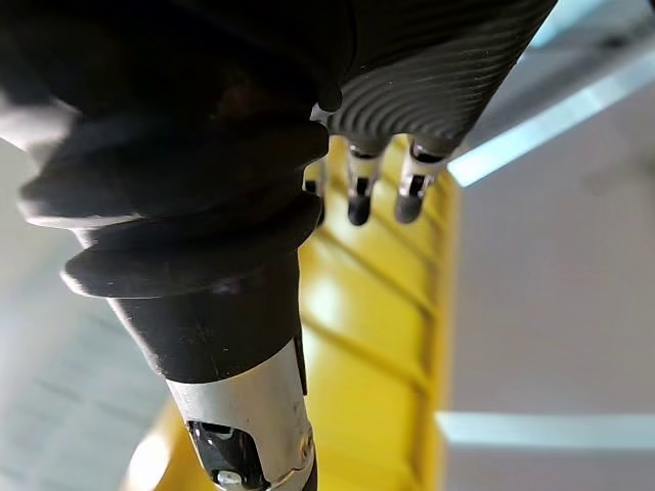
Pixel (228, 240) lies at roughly 6.3 cm from the camera.
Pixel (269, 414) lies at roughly 9.3 cm from the camera.
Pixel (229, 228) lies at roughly 6.3 cm from the camera.
